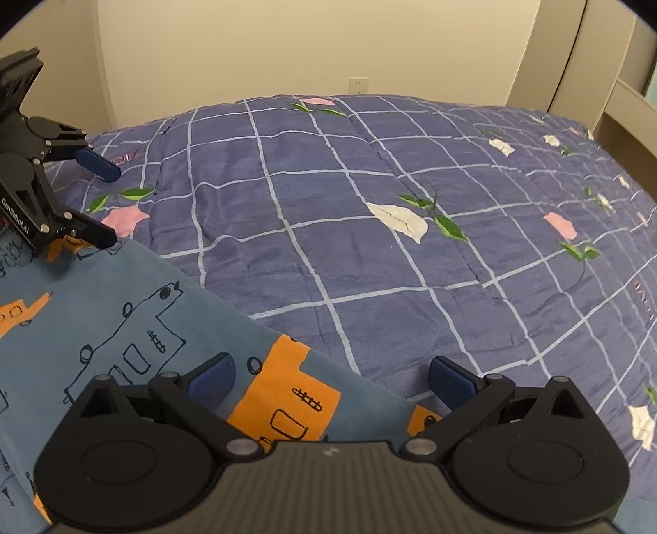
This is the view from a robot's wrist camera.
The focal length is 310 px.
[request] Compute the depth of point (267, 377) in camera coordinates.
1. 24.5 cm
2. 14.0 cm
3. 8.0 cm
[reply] 2. 14.0 cm
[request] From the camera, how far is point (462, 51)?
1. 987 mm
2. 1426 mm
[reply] 1. 987 mm
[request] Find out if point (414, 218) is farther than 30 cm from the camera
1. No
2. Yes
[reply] 1. No
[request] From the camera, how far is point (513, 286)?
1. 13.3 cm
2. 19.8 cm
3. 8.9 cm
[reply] 2. 19.8 cm
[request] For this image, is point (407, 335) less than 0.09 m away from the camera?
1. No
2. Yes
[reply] 1. No
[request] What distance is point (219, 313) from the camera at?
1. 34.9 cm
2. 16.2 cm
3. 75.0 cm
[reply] 2. 16.2 cm
